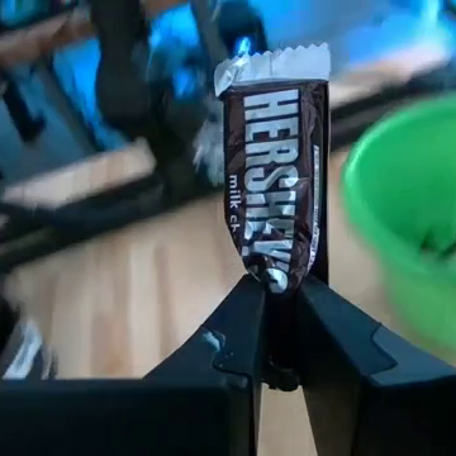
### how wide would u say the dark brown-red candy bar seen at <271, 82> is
Approx. 24 mm.

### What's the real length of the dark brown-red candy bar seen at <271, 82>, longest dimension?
Approx. 58 mm.

